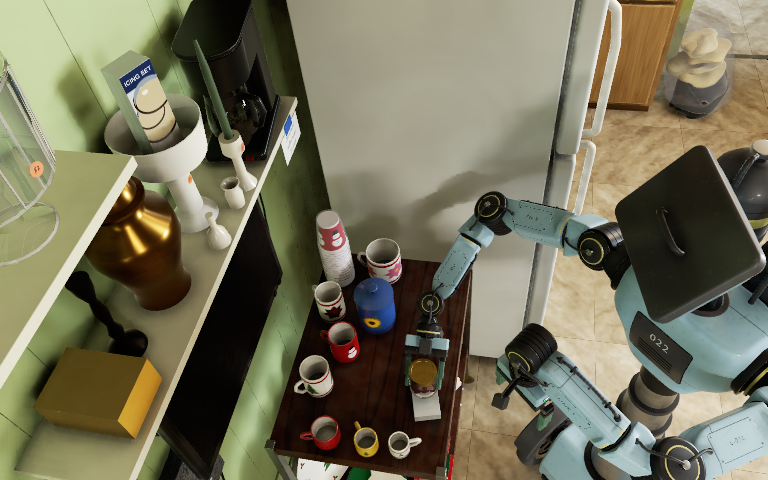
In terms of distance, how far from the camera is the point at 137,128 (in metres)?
1.13

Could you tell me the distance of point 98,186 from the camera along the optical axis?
2.901 ft

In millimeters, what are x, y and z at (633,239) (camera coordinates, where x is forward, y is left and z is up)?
(1189, -466, 1)

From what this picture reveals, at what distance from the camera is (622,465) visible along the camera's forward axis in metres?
1.08

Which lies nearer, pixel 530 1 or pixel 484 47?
pixel 530 1

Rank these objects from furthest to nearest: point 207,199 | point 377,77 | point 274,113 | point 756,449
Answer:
point 377,77
point 274,113
point 207,199
point 756,449

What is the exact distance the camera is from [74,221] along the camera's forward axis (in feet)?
2.77

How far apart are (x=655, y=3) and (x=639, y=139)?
2.334ft

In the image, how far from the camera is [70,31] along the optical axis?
3.463 feet

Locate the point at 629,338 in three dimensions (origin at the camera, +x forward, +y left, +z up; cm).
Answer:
(142.7, -55.0, -22.1)

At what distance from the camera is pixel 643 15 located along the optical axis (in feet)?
10.08

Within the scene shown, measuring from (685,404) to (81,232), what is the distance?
236.3 cm

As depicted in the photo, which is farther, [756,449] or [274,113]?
[274,113]

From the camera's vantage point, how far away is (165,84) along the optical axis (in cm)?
135.6

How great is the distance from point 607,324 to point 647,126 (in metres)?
1.34

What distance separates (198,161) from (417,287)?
3.141 ft

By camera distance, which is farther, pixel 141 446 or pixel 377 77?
pixel 377 77

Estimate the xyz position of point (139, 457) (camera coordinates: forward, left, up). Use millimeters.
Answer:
(1018, 391, -348)

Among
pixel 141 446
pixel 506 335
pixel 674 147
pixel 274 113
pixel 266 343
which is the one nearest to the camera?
pixel 141 446

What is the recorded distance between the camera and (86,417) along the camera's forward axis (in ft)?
3.27

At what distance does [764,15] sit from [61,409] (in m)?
4.55

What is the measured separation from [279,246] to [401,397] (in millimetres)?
699

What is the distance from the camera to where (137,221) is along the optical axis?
104.8 cm
